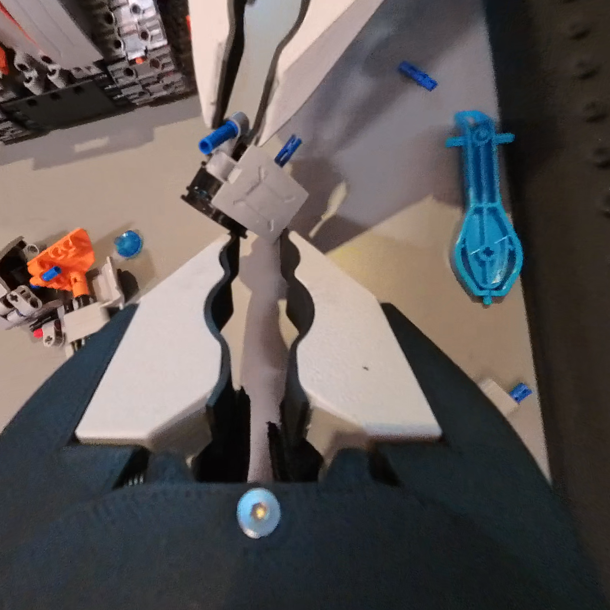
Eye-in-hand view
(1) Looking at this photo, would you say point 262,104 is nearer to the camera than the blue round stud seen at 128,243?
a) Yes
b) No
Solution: a
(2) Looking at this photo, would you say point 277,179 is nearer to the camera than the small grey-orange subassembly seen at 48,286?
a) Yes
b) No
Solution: a
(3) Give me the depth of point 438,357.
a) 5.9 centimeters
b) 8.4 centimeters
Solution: b
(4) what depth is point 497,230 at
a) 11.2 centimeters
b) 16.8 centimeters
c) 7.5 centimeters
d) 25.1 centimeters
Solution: b
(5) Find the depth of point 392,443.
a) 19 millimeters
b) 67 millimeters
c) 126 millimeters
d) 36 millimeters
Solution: b
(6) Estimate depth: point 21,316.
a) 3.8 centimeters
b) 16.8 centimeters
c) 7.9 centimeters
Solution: b
